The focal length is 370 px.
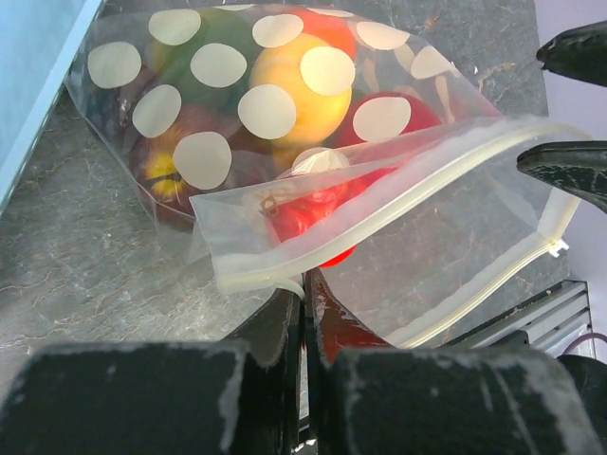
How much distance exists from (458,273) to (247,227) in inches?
15.02

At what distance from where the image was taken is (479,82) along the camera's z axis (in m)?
0.479

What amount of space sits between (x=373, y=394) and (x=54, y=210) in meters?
0.254

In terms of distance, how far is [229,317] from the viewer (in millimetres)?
285

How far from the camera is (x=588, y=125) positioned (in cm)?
55.8

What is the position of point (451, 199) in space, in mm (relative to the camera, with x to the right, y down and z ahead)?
(169, -32, 438)

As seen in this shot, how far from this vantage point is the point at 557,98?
1.907ft

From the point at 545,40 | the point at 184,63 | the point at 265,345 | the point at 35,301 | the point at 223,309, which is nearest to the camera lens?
the point at 265,345

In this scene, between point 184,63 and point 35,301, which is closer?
point 184,63

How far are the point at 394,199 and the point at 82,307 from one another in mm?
220

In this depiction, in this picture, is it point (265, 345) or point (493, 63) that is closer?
point (265, 345)

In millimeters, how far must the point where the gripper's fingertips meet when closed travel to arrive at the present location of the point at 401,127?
87

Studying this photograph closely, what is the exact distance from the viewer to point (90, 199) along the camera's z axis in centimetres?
23.8

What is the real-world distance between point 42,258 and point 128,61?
0.129 m

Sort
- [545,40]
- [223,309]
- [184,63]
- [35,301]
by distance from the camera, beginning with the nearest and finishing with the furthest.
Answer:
[184,63], [35,301], [223,309], [545,40]

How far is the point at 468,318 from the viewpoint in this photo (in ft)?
1.458

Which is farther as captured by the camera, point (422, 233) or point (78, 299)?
point (422, 233)

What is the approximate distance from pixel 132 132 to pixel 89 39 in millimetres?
61

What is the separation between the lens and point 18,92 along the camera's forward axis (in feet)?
0.720

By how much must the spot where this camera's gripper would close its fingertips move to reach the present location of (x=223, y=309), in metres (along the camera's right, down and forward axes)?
(-0.063, 0.044, 0.133)

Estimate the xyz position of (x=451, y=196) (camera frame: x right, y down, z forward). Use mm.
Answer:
(169, -36, 438)

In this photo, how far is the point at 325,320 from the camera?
0.299 feet

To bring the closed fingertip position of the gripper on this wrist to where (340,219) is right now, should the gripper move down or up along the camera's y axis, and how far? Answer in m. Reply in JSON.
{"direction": "up", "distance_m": 0.021}

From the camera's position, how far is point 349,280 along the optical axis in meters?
0.349

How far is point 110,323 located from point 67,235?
0.063 m

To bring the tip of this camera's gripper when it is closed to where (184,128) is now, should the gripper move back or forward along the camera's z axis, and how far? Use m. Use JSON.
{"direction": "forward", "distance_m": 0.031}

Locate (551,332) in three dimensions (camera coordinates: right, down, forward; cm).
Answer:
(36.6, 15.9, 55.3)
